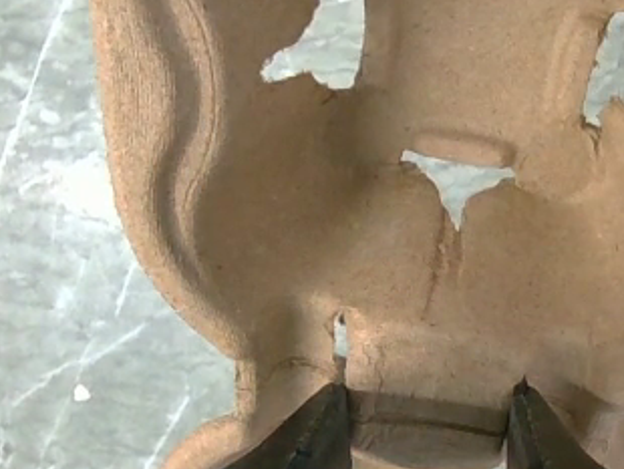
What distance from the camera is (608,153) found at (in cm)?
13.5

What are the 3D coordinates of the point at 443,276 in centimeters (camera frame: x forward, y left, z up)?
(14.1, -2.4, -0.8)

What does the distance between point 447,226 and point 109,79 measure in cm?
6.3

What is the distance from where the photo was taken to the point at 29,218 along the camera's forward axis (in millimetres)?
399

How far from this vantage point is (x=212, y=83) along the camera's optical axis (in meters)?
0.115

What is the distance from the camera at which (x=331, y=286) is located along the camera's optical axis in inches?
5.60

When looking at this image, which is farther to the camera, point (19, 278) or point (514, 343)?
point (19, 278)

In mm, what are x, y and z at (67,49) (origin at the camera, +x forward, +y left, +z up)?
(372, 103, 78)

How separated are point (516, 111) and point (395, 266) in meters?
0.036

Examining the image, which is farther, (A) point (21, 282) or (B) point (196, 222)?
(A) point (21, 282)

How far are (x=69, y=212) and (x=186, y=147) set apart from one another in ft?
0.939

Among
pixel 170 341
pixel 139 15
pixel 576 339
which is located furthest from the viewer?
pixel 170 341

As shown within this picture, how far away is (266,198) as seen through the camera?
0.453 ft

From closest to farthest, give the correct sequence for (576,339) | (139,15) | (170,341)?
(139,15) < (576,339) < (170,341)

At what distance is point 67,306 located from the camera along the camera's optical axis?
403 mm

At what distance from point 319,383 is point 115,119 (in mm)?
59

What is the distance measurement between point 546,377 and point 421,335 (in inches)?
0.92

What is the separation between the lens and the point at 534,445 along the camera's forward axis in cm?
10.5

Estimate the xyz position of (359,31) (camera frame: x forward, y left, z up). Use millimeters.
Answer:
(323, -20, 80)

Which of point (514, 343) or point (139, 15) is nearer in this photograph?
point (139, 15)

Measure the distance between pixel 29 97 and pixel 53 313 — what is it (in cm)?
10.1

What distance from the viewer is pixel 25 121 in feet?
1.272

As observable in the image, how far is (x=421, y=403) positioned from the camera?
0.459ft
